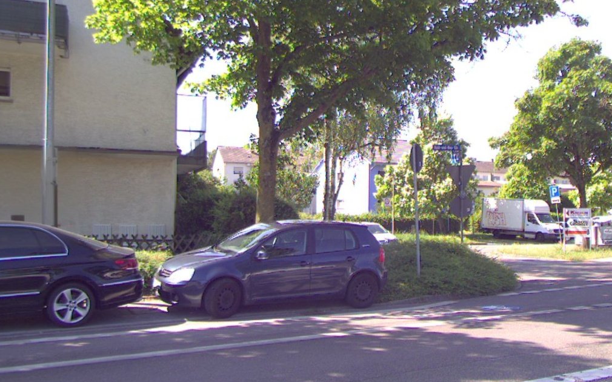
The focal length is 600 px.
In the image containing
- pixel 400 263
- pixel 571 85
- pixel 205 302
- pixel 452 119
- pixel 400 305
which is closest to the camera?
pixel 205 302

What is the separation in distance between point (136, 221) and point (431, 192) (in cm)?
3170

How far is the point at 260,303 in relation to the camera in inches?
405

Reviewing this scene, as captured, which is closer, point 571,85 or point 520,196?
point 571,85

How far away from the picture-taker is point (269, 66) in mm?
13605

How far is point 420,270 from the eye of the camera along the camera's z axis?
1208 centimetres

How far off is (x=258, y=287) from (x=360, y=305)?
73.0 inches

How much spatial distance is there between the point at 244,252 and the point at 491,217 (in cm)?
4087

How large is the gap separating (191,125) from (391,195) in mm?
27785

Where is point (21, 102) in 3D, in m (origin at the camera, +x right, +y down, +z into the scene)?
(-8.05, -2.40, 17.47)

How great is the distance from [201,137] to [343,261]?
10935mm

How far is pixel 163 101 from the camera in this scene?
18.8 m

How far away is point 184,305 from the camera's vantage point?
10.0 metres

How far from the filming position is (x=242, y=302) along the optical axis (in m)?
10.2

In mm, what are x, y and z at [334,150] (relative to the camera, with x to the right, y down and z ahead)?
(1085, -1420, 21893)

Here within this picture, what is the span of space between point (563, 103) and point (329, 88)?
57.1 ft

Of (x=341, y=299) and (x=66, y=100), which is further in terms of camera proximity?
(x=66, y=100)

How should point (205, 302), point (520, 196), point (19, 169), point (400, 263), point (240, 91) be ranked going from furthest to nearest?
point (520, 196) → point (19, 169) → point (240, 91) → point (400, 263) → point (205, 302)

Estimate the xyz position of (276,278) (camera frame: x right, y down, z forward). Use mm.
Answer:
(-474, 1402, 9949)

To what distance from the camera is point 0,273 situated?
26.8ft

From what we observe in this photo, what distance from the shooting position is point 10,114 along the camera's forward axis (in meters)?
17.4

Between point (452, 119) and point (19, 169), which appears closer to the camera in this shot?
point (19, 169)

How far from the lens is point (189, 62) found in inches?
522
